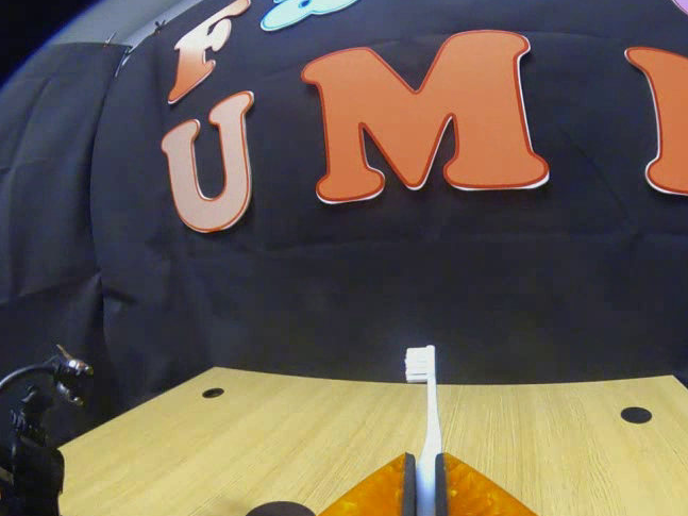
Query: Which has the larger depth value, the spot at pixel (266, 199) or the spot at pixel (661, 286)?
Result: The spot at pixel (266, 199).
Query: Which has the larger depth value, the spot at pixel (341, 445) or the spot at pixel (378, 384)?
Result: The spot at pixel (378, 384).
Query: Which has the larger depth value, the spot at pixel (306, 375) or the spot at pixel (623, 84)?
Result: The spot at pixel (306, 375).
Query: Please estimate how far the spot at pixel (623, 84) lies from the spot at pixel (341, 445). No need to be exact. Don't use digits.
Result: Eighty-one centimetres.
